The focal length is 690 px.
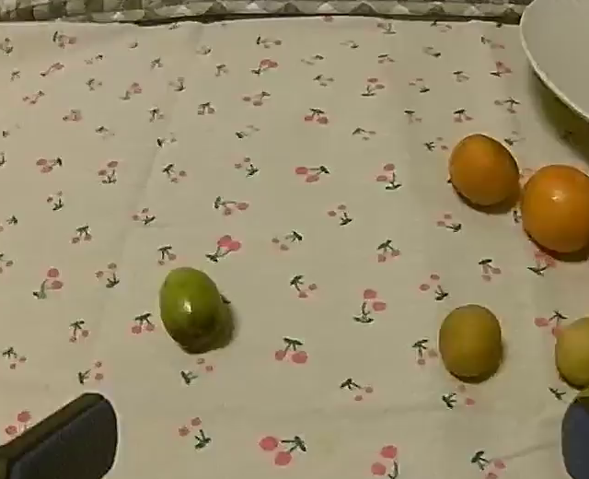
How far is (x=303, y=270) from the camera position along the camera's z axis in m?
0.32

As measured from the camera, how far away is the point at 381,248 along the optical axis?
12.74 inches

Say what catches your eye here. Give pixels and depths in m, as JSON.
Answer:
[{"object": "cherry-print cloth", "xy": [258, 138], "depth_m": 0.385}]

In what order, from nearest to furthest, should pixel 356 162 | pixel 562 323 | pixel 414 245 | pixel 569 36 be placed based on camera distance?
pixel 562 323, pixel 414 245, pixel 356 162, pixel 569 36

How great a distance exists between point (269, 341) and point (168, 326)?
4.3 cm

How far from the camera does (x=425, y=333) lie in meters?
0.29

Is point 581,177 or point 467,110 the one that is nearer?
point 581,177

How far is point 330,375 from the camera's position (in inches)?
10.97

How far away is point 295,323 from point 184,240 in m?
0.07

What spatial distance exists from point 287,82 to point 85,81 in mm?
138

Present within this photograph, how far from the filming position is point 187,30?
0.47 metres

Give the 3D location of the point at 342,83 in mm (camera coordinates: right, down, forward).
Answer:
(29, -96, 413)

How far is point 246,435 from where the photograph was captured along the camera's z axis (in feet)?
0.86

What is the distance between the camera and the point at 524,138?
1.216 feet

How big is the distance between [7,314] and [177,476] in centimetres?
12.0

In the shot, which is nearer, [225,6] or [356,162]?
[356,162]

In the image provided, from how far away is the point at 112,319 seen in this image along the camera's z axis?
0.30 m

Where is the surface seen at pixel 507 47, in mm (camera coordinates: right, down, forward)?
(142, -129, 433)
